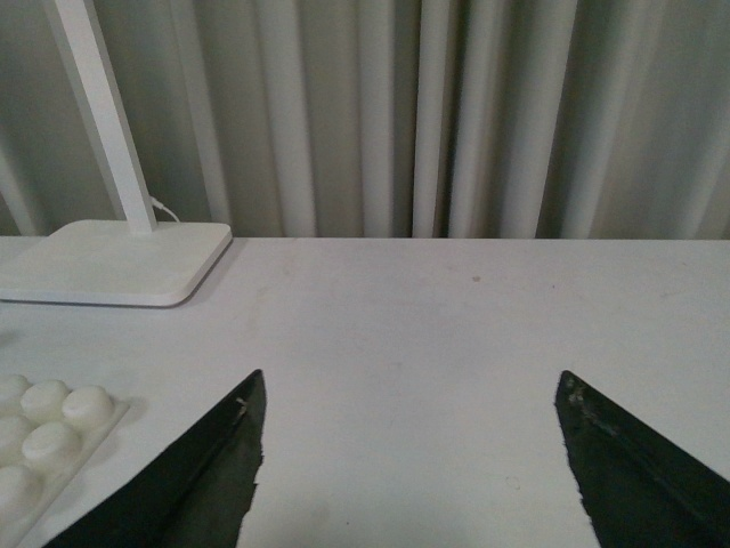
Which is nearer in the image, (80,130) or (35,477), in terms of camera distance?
(35,477)

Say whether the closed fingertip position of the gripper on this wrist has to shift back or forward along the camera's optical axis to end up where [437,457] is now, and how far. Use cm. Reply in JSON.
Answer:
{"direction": "forward", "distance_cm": 18.9}

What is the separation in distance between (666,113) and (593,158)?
0.327 feet

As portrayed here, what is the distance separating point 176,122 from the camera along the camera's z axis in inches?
22.33

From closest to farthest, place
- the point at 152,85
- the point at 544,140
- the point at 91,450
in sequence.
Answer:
1. the point at 91,450
2. the point at 544,140
3. the point at 152,85

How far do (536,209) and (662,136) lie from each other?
166 millimetres

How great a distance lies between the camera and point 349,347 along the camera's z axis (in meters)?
0.388

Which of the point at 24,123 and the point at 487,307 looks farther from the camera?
the point at 24,123

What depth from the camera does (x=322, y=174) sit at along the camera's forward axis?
1.945ft

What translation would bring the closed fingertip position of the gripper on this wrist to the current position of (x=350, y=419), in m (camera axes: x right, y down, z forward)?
(-0.018, 0.076, 0.219)

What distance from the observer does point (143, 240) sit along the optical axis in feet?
1.780

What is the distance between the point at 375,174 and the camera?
22.43 inches

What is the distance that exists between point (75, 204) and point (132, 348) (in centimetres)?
35.7

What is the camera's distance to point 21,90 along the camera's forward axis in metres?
0.558

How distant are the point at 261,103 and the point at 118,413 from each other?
386mm

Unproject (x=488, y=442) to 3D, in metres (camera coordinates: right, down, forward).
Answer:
(0.081, 0.107, 0.297)

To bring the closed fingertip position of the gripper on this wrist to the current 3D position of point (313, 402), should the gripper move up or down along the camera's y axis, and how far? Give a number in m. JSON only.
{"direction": "down", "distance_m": 0.068}

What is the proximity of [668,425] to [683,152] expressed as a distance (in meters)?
0.379

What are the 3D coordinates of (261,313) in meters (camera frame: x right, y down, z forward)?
(-0.100, 0.033, 0.437)

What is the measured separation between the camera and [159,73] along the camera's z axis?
53.8 centimetres

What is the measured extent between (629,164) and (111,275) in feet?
1.985

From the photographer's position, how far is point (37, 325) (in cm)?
43.1

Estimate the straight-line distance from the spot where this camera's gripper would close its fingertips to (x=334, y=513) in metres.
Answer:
0.196

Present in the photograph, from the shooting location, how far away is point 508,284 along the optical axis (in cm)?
46.6

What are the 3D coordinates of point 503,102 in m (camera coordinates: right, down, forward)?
(0.158, -0.203, 0.518)

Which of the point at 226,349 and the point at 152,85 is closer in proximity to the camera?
the point at 226,349

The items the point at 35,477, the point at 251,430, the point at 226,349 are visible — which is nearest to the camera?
the point at 251,430
